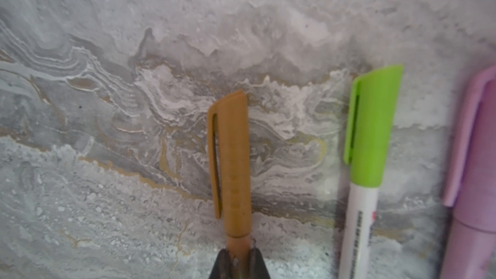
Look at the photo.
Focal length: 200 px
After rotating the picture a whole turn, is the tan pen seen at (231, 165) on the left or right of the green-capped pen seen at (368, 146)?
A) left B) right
A)
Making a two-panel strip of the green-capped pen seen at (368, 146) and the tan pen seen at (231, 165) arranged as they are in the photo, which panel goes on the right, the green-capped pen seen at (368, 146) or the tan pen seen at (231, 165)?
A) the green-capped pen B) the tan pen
A)
